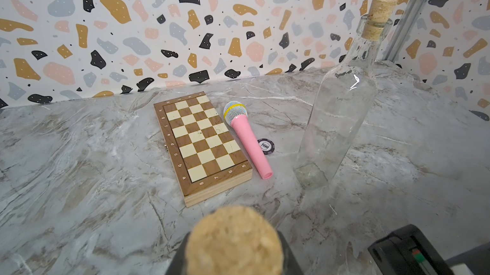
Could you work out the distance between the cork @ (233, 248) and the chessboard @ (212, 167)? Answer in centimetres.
approx. 29.6 centimetres
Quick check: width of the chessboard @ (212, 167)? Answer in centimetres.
approx. 11.8 centimetres
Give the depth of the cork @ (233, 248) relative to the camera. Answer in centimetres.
approx. 7.1 centimetres
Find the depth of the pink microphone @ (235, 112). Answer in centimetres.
approx. 44.2 centimetres
